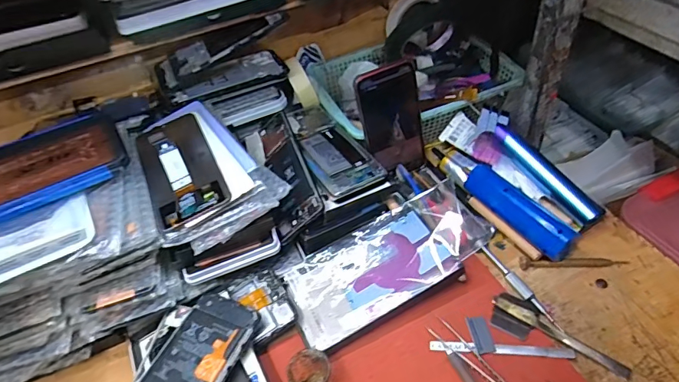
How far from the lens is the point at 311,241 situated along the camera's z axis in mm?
479

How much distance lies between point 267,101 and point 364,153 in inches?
5.71

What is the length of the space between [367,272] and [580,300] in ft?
0.690

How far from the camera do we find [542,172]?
490 mm

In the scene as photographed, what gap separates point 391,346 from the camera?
0.415 m

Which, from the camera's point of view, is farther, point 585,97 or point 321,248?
point 585,97

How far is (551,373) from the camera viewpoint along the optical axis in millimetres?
378

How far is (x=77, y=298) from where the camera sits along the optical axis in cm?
40.2

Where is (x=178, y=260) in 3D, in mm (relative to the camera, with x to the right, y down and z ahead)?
(-158, 68, 432)

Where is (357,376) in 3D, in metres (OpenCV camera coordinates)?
(0.016, 0.169, 0.398)

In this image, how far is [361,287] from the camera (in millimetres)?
445

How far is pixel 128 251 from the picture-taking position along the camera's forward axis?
376 mm

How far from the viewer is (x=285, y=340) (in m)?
0.417

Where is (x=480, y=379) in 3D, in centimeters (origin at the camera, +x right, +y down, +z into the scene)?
(12.3, 16.4, 37.7)

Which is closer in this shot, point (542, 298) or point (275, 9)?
point (542, 298)

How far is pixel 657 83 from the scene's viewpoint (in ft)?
2.241

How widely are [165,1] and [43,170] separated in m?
0.203

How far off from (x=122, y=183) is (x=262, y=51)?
0.872ft

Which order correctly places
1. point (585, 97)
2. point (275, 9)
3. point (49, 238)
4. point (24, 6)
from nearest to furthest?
point (49, 238) < point (24, 6) < point (275, 9) < point (585, 97)

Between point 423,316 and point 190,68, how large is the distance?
0.376m

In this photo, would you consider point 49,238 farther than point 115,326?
No

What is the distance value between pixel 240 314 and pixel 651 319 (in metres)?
0.384

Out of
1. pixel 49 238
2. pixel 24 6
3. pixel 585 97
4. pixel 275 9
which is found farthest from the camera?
pixel 585 97
